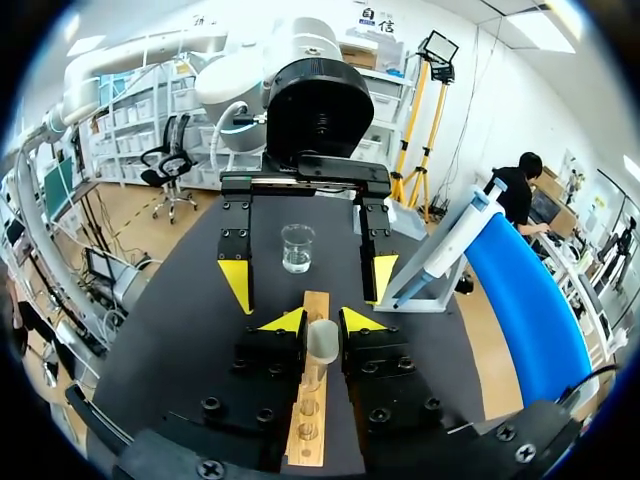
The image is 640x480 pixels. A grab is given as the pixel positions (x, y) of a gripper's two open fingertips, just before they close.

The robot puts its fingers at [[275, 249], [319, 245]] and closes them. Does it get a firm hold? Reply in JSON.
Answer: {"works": true}

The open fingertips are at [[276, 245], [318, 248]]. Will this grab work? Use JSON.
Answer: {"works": true}

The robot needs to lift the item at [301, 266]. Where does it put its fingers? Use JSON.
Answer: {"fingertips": [[276, 245], [318, 247]]}

